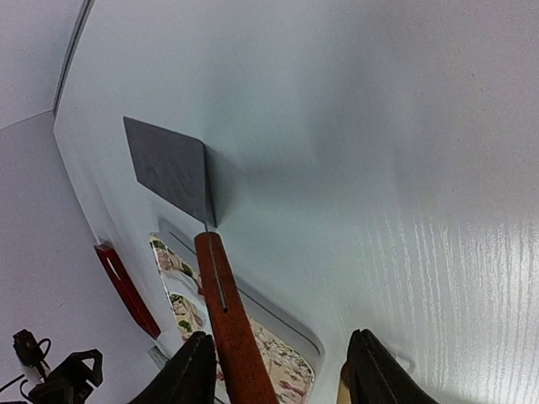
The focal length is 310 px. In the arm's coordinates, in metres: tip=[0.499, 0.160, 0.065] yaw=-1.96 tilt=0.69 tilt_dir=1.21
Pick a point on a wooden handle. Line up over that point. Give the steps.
Wooden handle: at (249, 386)
Going straight down, the gripper lands at: (291, 342)
Offset right in the image ≈ 0.002 m
Offset up in the image ≈ 0.003 m
Image right, in the arm's axes = (cos(yaw), sin(yaw)) = (cos(-1.96), sin(-1.96)) = (-0.379, -0.925)
Image up, in the arm's axes = (-sin(yaw), cos(yaw)) = (0.925, -0.379)
Move = offset right × image right + offset up × image up = 0.002 × (-0.379, -0.925) + 0.003 × (0.925, -0.379) = (0.002, -0.003) m
Goal = tip + move = (0.499, 0.160) + (0.002, -0.003) = (0.501, 0.157) m
Distance to move = √(0.002² + (-0.003)²) = 0.004 m
Lined up already (within 0.02 m)? 0.004 < 0.02, so yes
